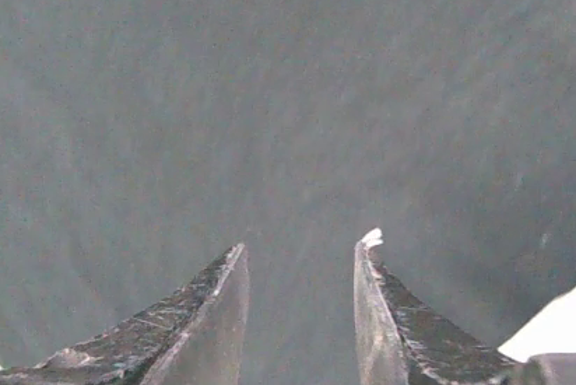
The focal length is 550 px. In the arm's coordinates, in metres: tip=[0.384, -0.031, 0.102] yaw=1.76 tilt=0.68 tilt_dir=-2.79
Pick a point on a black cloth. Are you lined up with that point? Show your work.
Black cloth: pixel (134, 67)
Where the gripper would land if lowered vertically: (336, 192)
Offset right in the picture ~ -0.088 m
Offset up in the picture ~ 0.052 m
Picture right, in the arm's axes = (cos(yaw), sin(yaw)) = (cos(1.76), sin(1.76)) = (-0.188, 0.982)
Picture up, in the arm's axes = (-sin(yaw), cos(yaw)) = (-0.982, -0.188)
Move = offset right * picture right + offset up * picture up = -0.088 * (-0.188, 0.982) + 0.052 * (-0.982, -0.188) = (-0.035, -0.096) m
Target = tip + move = (0.384, -0.031) + (-0.035, -0.096) = (0.349, -0.127) m
Distance to move = sqrt((-0.035)**2 + (-0.096)**2) = 0.102 m
Lined up (within 0.02 m)? 0.102 >= 0.02, so no
